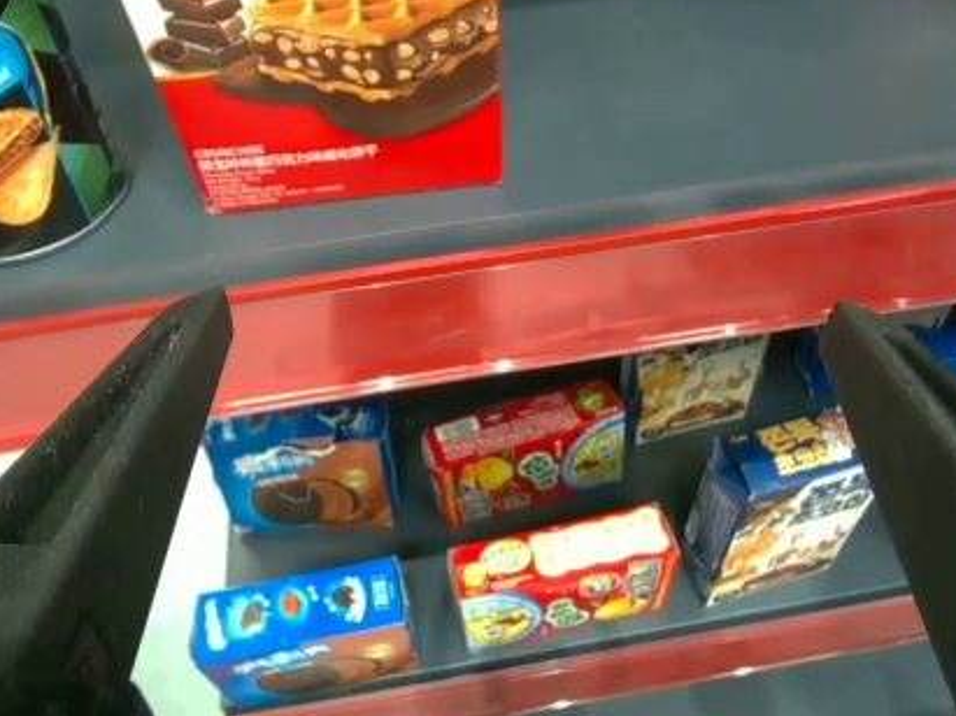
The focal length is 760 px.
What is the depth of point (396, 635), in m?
0.487
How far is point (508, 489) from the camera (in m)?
0.587
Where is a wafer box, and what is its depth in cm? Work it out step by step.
Location: (317, 38)
Edge pixels: (155, 75), (499, 68)
Size in pixels = √((499 - 155)² + (75 - 68)²) = 344 px
Real size ≈ 9.4 cm
Distance = focal length × real size / size in pixels = 760 × 9.4 / 344 = 20.8 cm
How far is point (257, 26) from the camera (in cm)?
19.4
